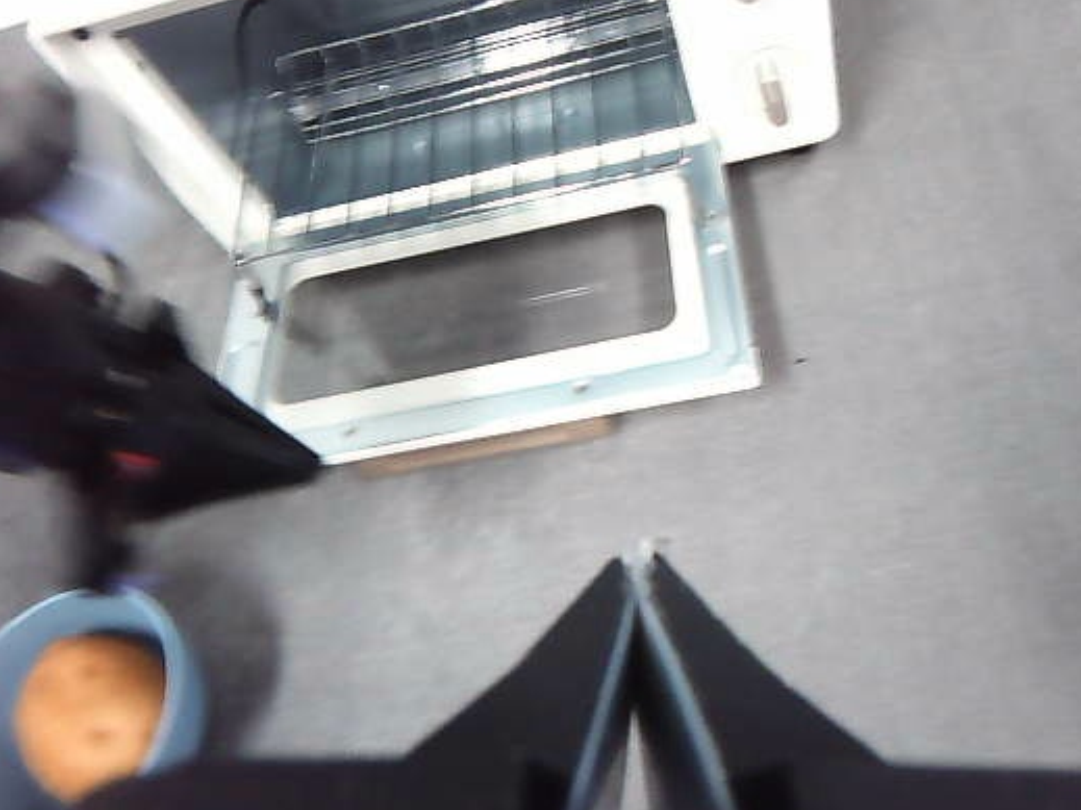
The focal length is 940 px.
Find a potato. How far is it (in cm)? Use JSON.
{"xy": [88, 711], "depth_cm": 40.1}
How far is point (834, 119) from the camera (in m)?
0.517
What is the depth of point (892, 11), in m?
0.603
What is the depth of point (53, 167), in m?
0.309
